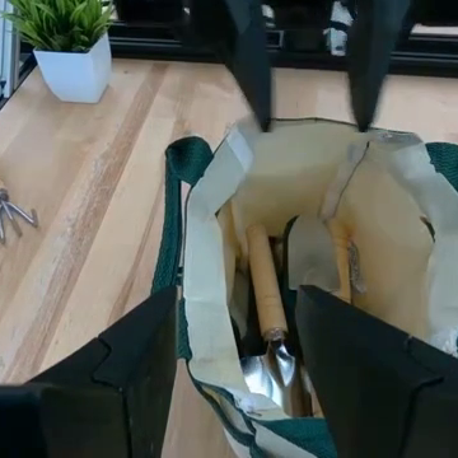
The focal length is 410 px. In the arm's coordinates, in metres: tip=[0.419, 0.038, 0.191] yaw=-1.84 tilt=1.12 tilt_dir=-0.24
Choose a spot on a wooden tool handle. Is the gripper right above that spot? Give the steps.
Wooden tool handle: pixel (261, 260)
Spot straight below the gripper: (232, 389)
Gap right in the picture ≈ 0.030 m
Gap up in the picture ≈ 0.130 m
Picture right, in the arm's axes = (cos(yaw), sin(yaw)) = (cos(-1.84), sin(-1.84)) = (-0.266, -0.964)
Picture up, in the arm's axes = (-sin(yaw), cos(yaw)) = (0.964, -0.266)
Move = gap right * picture right + gap up * picture up = 0.030 * (-0.266, -0.964) + 0.130 * (0.964, -0.266) = (0.117, -0.064) m
Goal = tip + move = (0.419, 0.038) + (0.117, -0.064) = (0.536, -0.026) m
Length of the move = sqrt(0.117^2 + (-0.064)^2) = 0.133 m
Lined up (within 0.02 m)? 0.133 >= 0.02, so no
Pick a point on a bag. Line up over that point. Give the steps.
Bag: pixel (370, 178)
Spot straight below the gripper: (232, 389)
Gap right in the picture ≈ 0.094 m
Gap up in the picture ≈ 0.139 m
Picture right, in the arm's axes = (cos(yaw), sin(yaw)) = (cos(-1.84), sin(-1.84)) = (-0.266, -0.964)
Picture up, in the arm's axes = (-sin(yaw), cos(yaw)) = (0.964, -0.266)
Move = gap right * picture right + gap up * picture up = 0.094 * (-0.266, -0.964) + 0.139 * (0.964, -0.266) = (0.109, -0.128) m
Goal = tip + move = (0.419, 0.038) + (0.109, -0.128) = (0.528, -0.090) m
Length of the move = sqrt(0.109^2 + (-0.128)^2) = 0.168 m
Lined up before the move (within 0.02 m)? 0.168 >= 0.02, so no
